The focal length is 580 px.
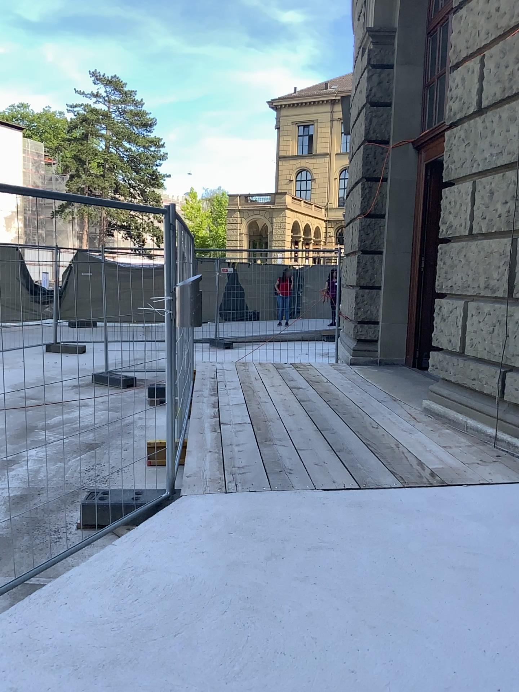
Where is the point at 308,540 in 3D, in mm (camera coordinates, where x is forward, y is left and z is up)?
(2928, -253, -1029)

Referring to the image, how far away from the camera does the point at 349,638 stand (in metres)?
2.22

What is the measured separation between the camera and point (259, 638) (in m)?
2.22

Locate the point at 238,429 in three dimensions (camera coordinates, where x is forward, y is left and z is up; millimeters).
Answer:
(4848, 173, -770)

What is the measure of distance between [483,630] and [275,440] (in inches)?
95.8

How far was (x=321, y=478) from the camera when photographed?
3793 mm

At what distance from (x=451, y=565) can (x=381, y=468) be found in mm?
1276

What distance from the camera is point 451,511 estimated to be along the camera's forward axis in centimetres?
328

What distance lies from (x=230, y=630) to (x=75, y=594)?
28.5 inches

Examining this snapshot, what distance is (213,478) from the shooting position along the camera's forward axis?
150 inches

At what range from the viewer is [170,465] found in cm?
359

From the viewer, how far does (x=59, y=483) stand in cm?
424

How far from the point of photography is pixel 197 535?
2.98 meters

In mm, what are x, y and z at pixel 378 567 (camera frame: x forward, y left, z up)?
(2689, -561, -1072)

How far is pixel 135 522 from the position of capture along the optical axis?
340 cm

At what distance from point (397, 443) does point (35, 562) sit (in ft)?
8.76
